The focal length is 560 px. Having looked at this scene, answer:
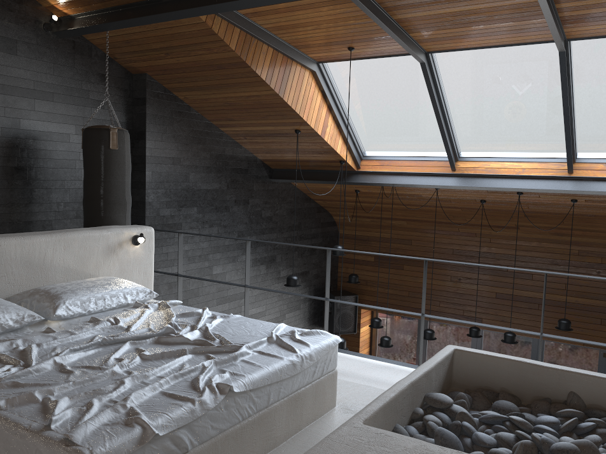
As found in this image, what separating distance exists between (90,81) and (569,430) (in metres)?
5.27

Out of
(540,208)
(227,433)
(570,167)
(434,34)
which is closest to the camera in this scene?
(227,433)

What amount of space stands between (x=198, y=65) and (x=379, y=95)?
2185 millimetres

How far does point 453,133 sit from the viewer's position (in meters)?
6.68

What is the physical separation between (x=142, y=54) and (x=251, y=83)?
1.14 m

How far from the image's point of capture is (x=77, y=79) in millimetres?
5670

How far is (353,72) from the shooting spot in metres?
6.55

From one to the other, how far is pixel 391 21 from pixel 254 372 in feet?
11.9

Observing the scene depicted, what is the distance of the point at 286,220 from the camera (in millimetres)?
8761

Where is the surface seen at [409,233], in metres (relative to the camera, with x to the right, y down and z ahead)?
(1.79, 0.10, 9.50)

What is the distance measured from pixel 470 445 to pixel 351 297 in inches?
283

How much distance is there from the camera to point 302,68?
6303 mm

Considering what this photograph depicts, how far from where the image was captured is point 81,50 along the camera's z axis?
18.6 ft

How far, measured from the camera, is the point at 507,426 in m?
2.68

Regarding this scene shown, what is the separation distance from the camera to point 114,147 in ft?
16.7

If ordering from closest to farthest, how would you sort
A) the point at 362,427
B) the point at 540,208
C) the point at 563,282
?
the point at 362,427
the point at 540,208
the point at 563,282

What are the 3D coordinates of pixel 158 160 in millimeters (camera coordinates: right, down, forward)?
(-1641, -757, 6423)

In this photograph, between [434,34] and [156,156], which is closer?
[434,34]

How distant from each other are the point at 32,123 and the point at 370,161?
4.14 metres

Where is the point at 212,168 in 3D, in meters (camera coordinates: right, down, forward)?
(-1.16, -0.75, 7.20)

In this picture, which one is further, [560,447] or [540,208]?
[540,208]

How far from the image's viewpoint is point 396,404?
2.58 metres
